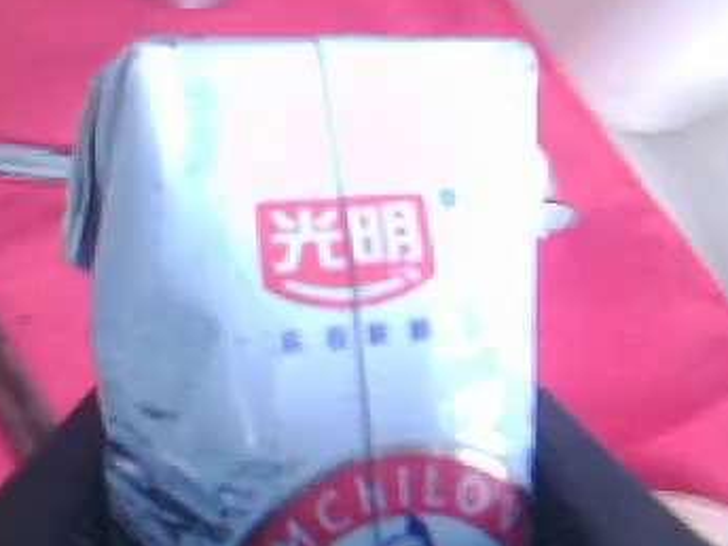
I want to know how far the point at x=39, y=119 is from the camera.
Approx. 32.2 centimetres.
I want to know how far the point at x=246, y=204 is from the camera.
Approx. 8.6 centimetres.
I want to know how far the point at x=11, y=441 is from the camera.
Approx. 27.6 centimetres.
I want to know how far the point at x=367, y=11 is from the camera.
Approx. 39.5 centimetres.
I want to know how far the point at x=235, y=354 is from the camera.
Approx. 8.5 centimetres.
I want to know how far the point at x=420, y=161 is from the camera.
Approx. 9.0 centimetres.
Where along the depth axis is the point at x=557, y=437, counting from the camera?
Approx. 9.8 centimetres.
